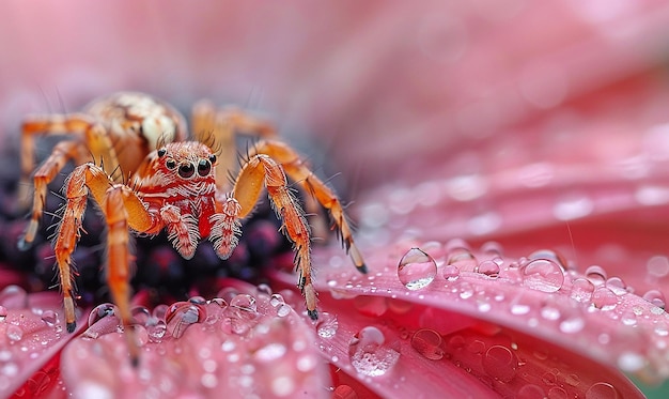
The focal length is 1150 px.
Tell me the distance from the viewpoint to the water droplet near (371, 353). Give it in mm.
About 43 mm.
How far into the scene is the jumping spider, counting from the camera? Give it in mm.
49 mm.
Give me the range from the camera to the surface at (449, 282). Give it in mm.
Depth: 44 mm.
